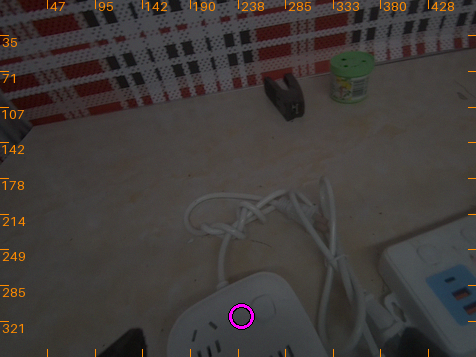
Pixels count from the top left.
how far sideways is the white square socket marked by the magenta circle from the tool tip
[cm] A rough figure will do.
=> 2 left
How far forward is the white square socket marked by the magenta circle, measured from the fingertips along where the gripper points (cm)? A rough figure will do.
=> 7
